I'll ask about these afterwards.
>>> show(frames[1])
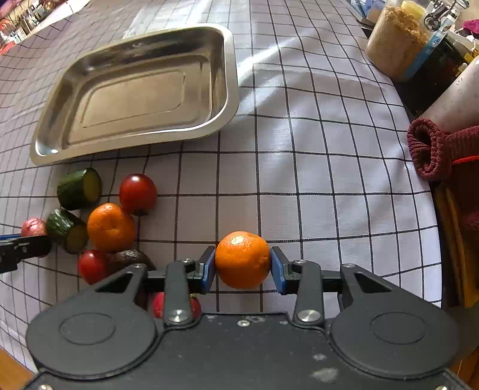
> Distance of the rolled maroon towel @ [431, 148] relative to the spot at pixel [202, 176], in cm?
That's roughly 25.0 centimetres.
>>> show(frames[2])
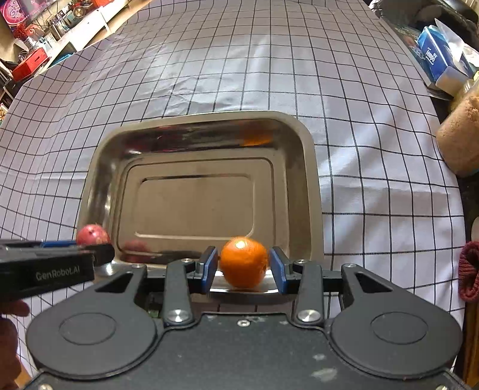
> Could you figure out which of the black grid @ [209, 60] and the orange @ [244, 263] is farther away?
the black grid
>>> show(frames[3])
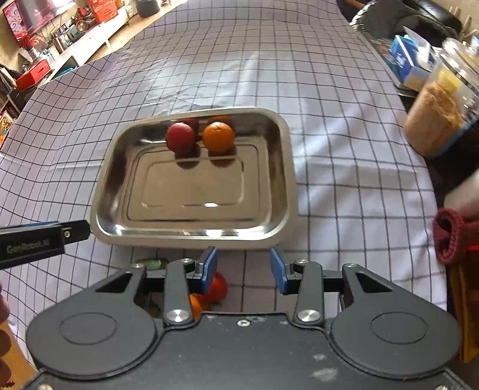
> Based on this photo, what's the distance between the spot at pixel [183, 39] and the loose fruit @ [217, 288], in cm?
The distance is about 59.1 centimetres.
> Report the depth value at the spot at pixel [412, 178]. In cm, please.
I'd estimate 26.3 centimetres.
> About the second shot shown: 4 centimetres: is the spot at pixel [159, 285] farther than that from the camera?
yes
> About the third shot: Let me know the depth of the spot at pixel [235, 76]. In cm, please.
37.2 centimetres, roughly.
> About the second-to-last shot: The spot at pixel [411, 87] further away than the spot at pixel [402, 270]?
yes
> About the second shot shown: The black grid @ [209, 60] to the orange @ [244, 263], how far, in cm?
32.5 centimetres or so.
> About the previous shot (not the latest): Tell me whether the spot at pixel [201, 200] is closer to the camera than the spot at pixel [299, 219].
no
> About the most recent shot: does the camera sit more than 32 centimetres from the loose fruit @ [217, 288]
no
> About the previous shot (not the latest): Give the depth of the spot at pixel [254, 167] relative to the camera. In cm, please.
Somewhere near 24.0 centimetres.
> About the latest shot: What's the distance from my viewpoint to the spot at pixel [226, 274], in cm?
The camera is 23.7 centimetres from the spot at pixel [226, 274].
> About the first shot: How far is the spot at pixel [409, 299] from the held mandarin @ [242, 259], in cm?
8.8 centimetres or so.
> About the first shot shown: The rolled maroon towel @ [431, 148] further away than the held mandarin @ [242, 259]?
yes
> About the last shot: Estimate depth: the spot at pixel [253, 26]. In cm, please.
Around 47.1 centimetres.
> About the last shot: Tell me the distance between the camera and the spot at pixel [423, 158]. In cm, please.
Roughly 27.7 centimetres.
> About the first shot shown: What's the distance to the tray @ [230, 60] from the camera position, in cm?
Roughly 20.2 centimetres from the viewpoint.
